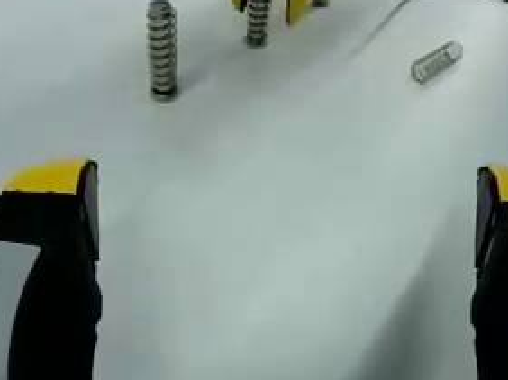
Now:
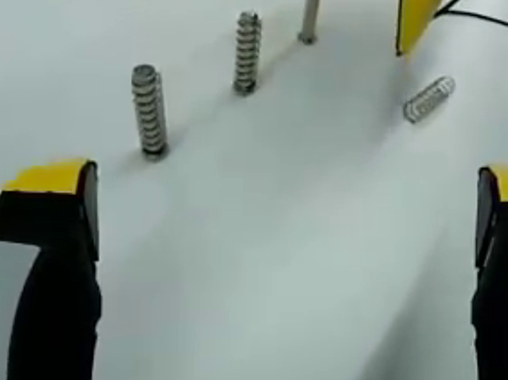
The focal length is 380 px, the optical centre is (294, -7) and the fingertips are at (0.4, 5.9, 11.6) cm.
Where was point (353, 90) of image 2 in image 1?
[363, 55]
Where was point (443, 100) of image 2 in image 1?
[450, 64]
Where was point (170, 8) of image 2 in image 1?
out of view
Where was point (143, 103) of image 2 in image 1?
[156, 38]
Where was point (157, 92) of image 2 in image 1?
[172, 28]
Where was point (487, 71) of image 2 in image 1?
[496, 46]
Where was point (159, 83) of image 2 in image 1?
[174, 19]
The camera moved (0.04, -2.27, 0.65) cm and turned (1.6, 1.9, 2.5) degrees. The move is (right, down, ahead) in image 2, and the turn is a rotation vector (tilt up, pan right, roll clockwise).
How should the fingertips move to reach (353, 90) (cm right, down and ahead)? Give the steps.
Match in image 1: (363, 55)
Lens distortion: too large to triangulate
Depth by eye ~ 26.7 cm
Right of the camera ~ 4.3 cm
Down from the camera ~ 7.1 cm
From the fingertips = (right, down, depth) - fingertips = (4.3, 7.1, 26.7) - (0.4, 5.9, 11.6) = (3.9, 1.2, 15.1) cm
Would the fingertips close on that exact spot? no
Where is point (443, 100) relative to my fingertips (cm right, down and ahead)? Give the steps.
Match in image 1: (450, 64)
Lens distortion: too large to triangulate
Depth by eye ~ 25.8 cm
Right of the camera ~ 11.0 cm
Down from the camera ~ 7.9 cm
From the fingertips = (right, down, depth) - fingertips = (11.0, 7.9, 25.8) - (0.4, 5.9, 11.6) = (10.6, 2.0, 14.2) cm
Would the fingertips close on that exact spot? no
